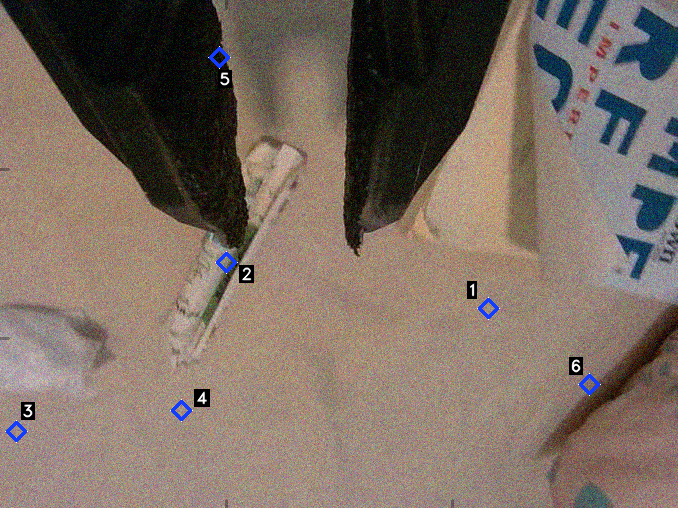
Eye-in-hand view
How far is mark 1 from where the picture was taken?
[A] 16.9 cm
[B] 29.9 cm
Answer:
B
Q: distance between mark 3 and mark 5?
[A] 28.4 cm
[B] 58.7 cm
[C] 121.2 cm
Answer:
A
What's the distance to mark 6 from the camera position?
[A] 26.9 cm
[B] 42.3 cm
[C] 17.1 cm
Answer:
B
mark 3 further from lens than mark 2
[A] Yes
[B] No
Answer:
A
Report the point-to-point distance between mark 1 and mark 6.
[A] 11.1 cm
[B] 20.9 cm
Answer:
B
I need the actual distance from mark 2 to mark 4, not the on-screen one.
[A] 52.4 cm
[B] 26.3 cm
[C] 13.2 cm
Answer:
C
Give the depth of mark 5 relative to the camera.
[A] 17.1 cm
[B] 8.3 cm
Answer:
B
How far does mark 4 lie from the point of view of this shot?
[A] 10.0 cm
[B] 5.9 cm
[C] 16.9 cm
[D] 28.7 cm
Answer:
D
